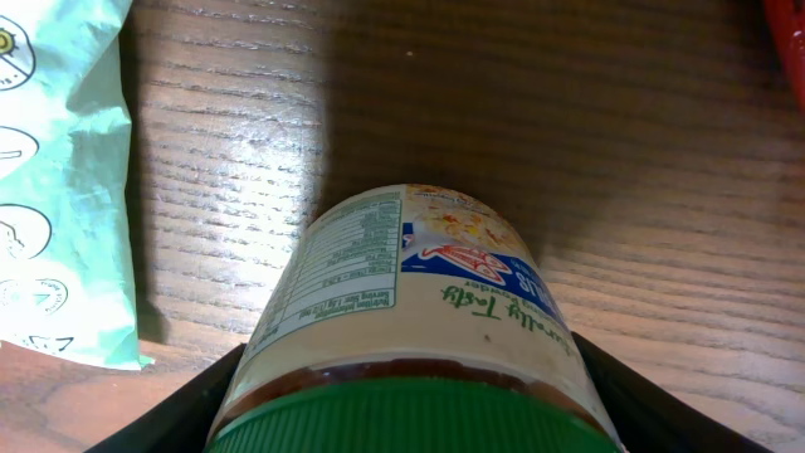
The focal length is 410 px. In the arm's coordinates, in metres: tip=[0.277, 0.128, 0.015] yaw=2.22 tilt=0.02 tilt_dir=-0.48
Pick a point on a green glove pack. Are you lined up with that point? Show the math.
Green glove pack: pixel (68, 312)
Where the gripper would land: (400, 303)
Gap right in the picture ≈ -0.080 m
Gap up in the picture ≈ 0.010 m, after correcting for the viewing angle (in raw pixels, the point is below the landing spot)
Picture right, in the arm's axes = (cos(yaw), sin(yaw)) = (cos(2.22), sin(2.22)) = (-0.605, 0.797)
Picture up, in the arm's axes = (-sin(yaw), cos(yaw)) = (-0.797, -0.605)
Move = gap right * picture right + gap up * picture up = -0.080 * (-0.605, 0.797) + 0.010 * (-0.797, -0.605) = (0.040, -0.070) m
Goal = tip + move = (0.277, 0.128) + (0.040, -0.070) = (0.317, 0.058) m
Distance to move = sqrt(0.040^2 + (-0.070)^2) = 0.081 m
Lined up (within 0.02 m)? 0.081 >= 0.02, so no
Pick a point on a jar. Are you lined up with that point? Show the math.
Jar: pixel (411, 356)
Where the gripper would land: (400, 303)
Gap right in the picture ≈ 0.003 m
Gap up in the picture ≈ 0.033 m, after correcting for the viewing angle (in raw pixels, the point is below the landing spot)
Picture right, in the arm's axes = (cos(yaw), sin(yaw)) = (cos(2.22), sin(2.22)) = (-0.605, 0.797)
Picture up, in the arm's axes = (-sin(yaw), cos(yaw)) = (-0.797, -0.605)
Move = gap right * picture right + gap up * picture up = 0.003 * (-0.605, 0.797) + 0.033 * (-0.797, -0.605) = (-0.028, -0.018) m
Goal = tip + move = (0.277, 0.128) + (-0.028, -0.018) = (0.249, 0.110) m
Distance to move = sqrt((-0.028)^2 + (-0.018)^2) = 0.033 m
Lined up (within 0.02 m)? 0.033 >= 0.02, so no
